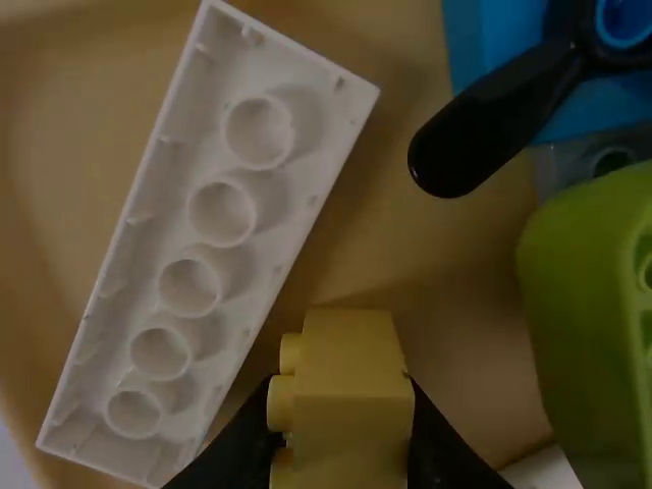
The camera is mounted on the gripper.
which is nearer, point (472, 243) or the yellow block at (351, 367)
Answer:
The yellow block at (351, 367).
Point (567, 45) — depth?
Answer:
6.1 cm.
From the camera, how far is point (133, 356)?
Answer:
8.4 cm.
How distant is point (34, 136) from the yellow block at (351, 367)?
Answer:
8.2 cm.
Between point (472, 243) and point (567, 45), how far is it?
Answer:
4.5 cm.
how far away is point (328, 130) from the camera in this shot
Answer:
7.5 cm.
